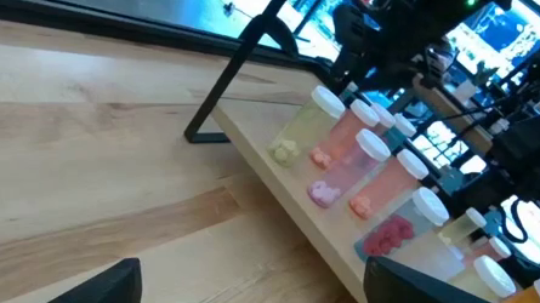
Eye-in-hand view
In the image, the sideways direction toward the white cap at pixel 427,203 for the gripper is right.
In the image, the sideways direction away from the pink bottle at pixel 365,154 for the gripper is left.
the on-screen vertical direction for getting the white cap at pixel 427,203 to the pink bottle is up
